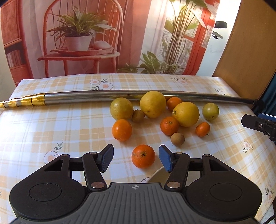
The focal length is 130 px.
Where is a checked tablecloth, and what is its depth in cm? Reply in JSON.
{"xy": [51, 120], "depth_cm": 23.5}
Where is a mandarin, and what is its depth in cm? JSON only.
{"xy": [143, 156], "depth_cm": 19.0}
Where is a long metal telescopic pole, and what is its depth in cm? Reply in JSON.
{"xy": [103, 97], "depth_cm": 27.9}
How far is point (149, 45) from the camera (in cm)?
59.8
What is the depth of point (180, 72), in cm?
72.3
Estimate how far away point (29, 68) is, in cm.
52.1
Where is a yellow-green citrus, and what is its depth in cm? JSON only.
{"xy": [121, 108], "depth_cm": 23.8}
